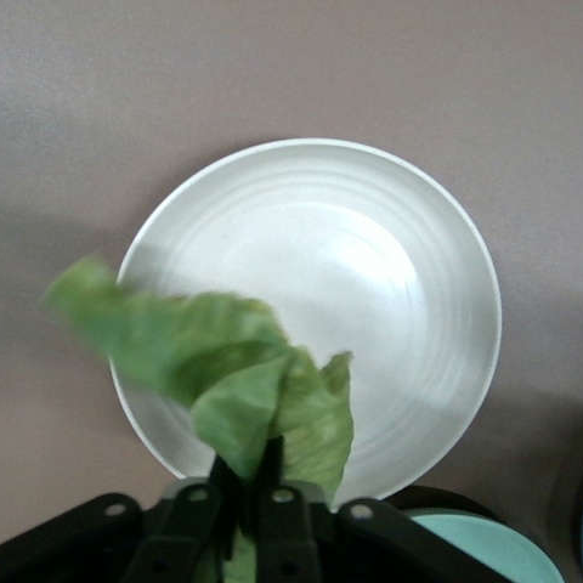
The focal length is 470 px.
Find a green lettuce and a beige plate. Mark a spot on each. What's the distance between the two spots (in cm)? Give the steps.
Green lettuce: pixel (219, 363), depth ~ 14.5 cm
Beige plate: pixel (375, 266), depth ~ 24.9 cm
Gap across the image ~ 7.8 cm
Depth gap = 24.9 - 14.5 = 10.4 cm
Distance = sqrt(gap across the image**2 + depth gap**2) = sqrt(7.8**2 + 10.4**2) = 13.0 cm
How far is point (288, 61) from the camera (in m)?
0.230
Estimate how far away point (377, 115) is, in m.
0.239
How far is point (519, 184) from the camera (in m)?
0.254
